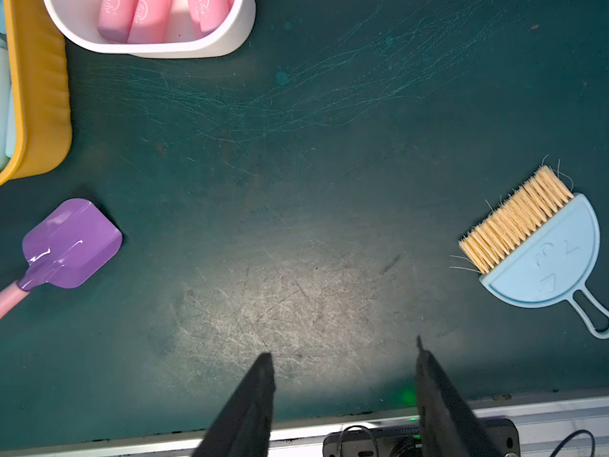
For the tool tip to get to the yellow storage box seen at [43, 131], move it 268 millimeters to the left, 4 millimeters up and 219 millimeters forward.
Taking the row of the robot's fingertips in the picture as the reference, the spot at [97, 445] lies below it.
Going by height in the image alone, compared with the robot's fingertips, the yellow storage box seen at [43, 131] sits higher.
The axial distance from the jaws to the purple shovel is 202 millimeters.
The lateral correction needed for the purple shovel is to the left.
